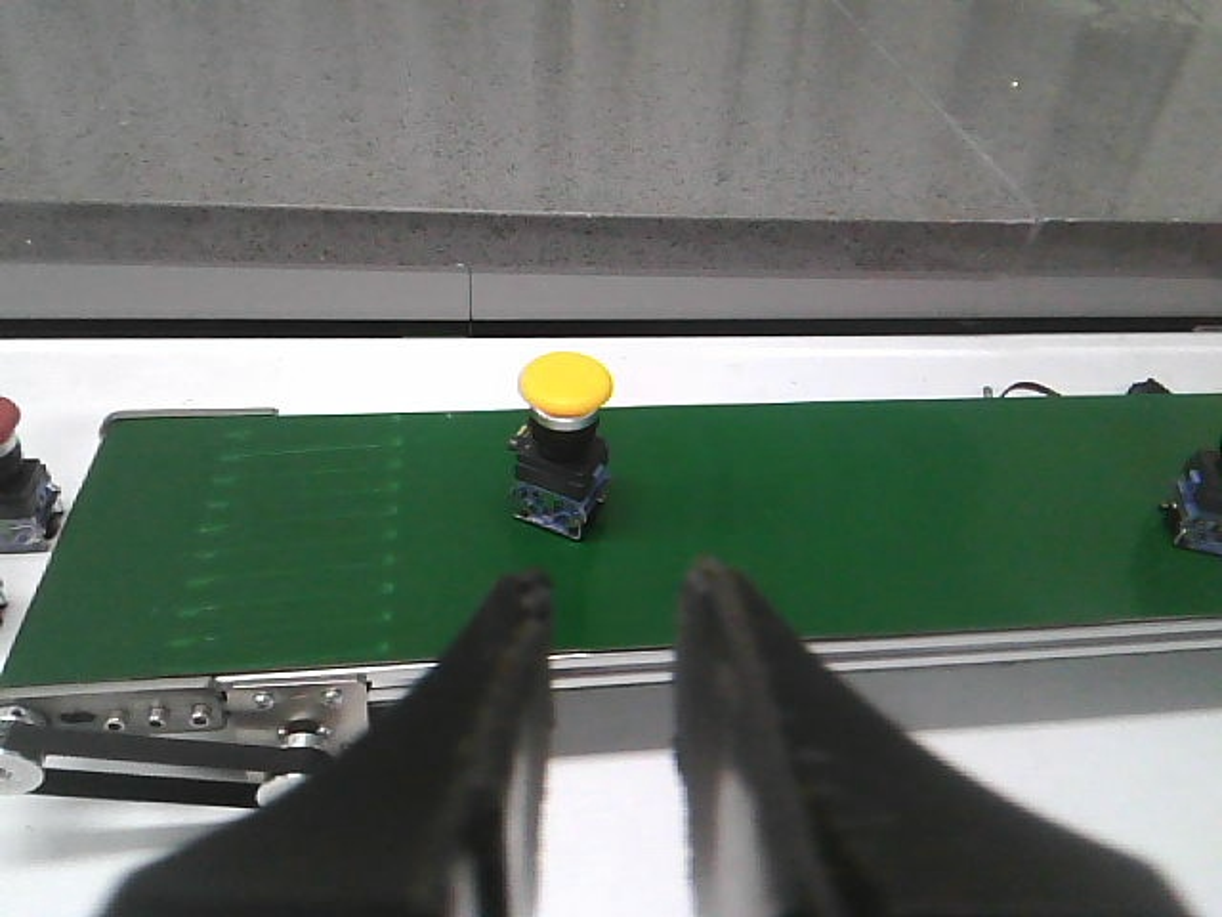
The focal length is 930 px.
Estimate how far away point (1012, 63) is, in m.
0.87
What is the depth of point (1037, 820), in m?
0.07
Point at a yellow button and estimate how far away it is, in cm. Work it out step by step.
Location: (562, 383)
Edge pixels: (520, 384), (611, 384)
Size in the image = 611 − 520 = 91 px
True size ≈ 3.6 cm
Depth = focal length × true size / size in the image = 930 × 3.6 / 91 = 36.8 cm
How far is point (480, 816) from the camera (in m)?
0.07
